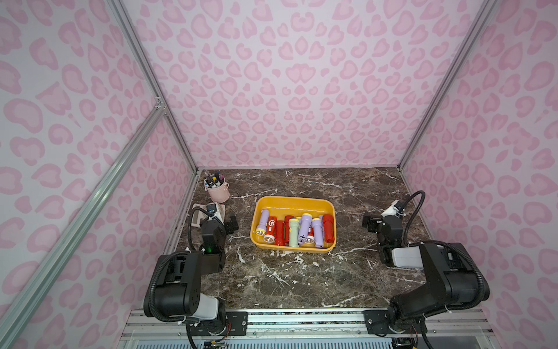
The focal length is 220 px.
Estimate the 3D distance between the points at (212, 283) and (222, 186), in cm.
41.2
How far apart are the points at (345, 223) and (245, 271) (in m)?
0.482
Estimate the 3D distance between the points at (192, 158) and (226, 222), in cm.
56.3
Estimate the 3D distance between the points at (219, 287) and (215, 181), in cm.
44.2
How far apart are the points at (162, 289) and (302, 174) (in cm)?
86.6
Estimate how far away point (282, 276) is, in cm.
85.5
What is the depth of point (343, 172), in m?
1.212
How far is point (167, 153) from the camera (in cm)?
102.7
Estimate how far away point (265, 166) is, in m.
1.265
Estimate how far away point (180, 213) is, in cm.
110.5
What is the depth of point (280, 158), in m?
1.227
